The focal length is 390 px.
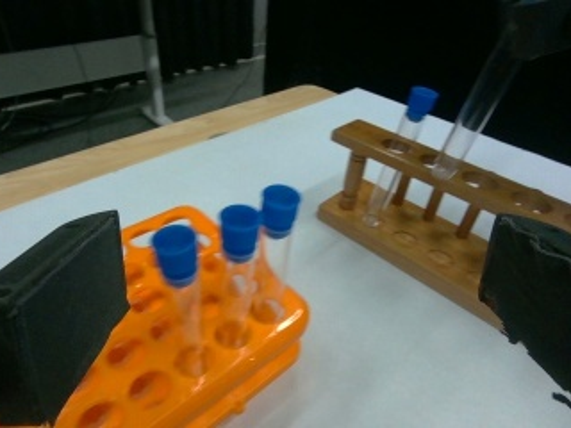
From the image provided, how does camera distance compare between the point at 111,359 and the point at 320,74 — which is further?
the point at 320,74

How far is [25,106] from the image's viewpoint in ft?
5.874

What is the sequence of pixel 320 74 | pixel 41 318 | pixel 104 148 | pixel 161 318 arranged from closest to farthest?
pixel 41 318 → pixel 161 318 → pixel 104 148 → pixel 320 74

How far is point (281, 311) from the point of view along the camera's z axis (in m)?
0.197

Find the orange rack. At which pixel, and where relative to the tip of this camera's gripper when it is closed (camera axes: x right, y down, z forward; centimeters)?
[182, 355], offset (-5.1, 5.7, 5.9)

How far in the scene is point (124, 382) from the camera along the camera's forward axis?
163 mm

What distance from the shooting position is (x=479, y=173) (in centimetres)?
26.1

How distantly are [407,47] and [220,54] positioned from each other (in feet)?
5.406

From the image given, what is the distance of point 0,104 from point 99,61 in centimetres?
60.3

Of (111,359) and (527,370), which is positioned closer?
(111,359)

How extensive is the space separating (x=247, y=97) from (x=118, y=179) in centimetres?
186.8

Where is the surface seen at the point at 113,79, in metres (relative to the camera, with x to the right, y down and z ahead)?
(-0.924, -0.723, 2.018)

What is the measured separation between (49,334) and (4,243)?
28.6 cm

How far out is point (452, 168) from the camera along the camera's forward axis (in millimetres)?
245

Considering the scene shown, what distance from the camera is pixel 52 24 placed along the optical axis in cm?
165.7

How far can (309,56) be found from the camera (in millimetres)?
1402

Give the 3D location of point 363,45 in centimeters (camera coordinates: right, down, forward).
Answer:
(23.2, -50.8, 117.4)

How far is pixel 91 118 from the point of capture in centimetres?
179.0
